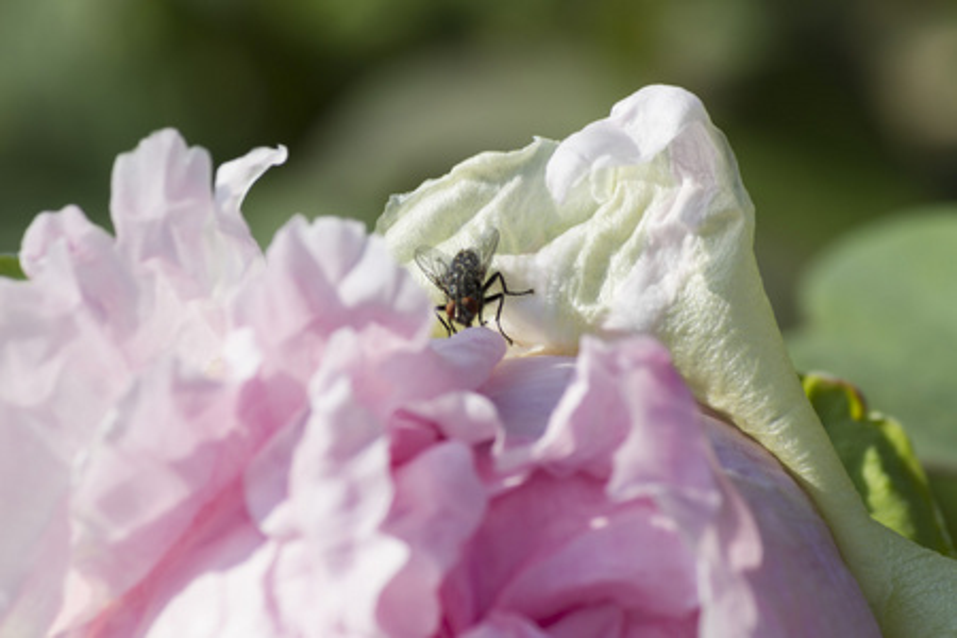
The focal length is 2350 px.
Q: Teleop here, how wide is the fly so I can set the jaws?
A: 0.7 cm
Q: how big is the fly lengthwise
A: 1.0 cm
